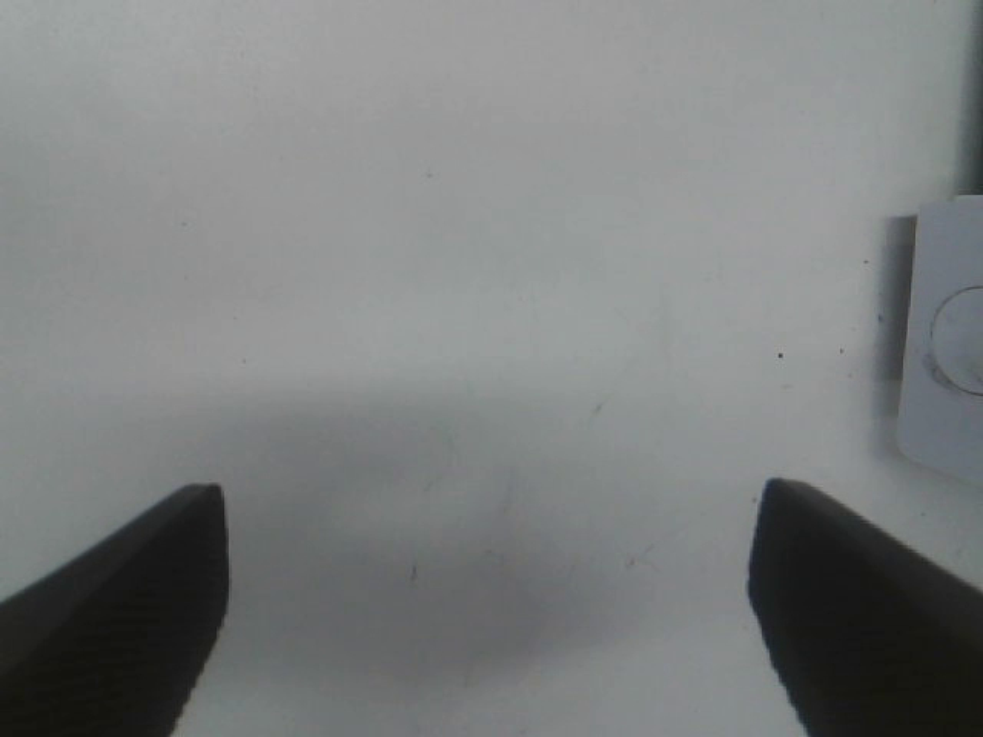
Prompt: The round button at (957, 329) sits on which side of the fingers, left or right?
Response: right

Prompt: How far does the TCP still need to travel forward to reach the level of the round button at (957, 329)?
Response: 140 millimeters

